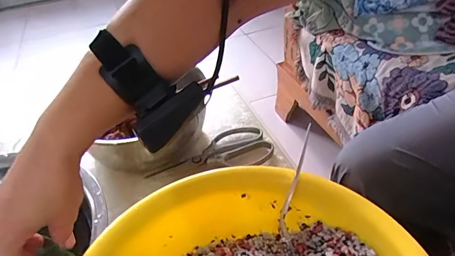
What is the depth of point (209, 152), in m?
0.581
